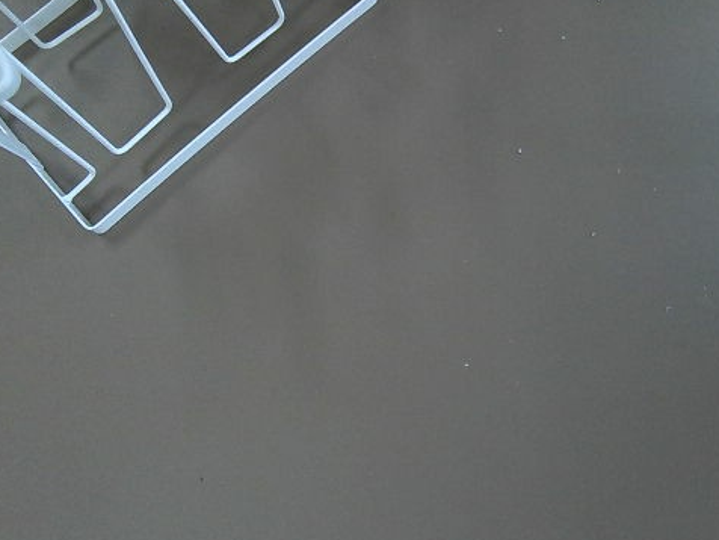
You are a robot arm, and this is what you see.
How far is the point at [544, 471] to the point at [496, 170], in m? 0.177
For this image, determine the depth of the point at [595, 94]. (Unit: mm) 423
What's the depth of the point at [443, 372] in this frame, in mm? 407
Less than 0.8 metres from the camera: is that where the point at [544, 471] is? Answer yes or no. Yes
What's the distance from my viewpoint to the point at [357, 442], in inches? 15.9
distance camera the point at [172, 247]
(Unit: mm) 422
